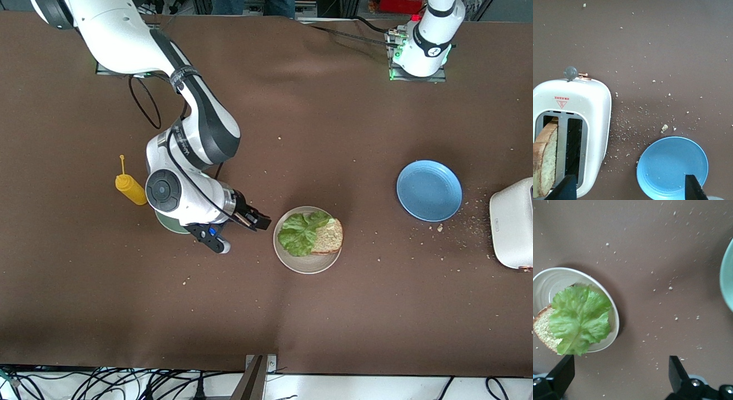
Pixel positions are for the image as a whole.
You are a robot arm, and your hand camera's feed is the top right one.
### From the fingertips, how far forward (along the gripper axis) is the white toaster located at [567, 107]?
Roughly 6.0 in ahead of the tips.

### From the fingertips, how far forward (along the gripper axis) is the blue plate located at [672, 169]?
Roughly 13.6 in ahead of the tips.

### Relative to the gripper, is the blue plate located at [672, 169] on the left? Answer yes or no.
No

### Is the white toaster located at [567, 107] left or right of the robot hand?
Left, judging by the image.

